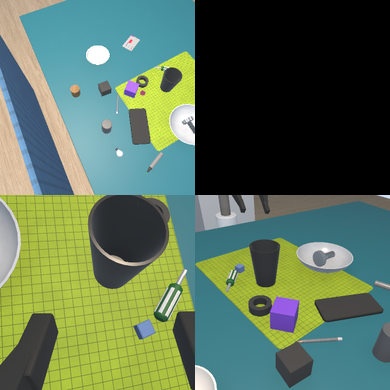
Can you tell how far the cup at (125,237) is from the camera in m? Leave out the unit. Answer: 0.236
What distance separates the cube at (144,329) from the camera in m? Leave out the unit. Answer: 0.235
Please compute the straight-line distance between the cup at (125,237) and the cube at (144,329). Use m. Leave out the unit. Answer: 0.118
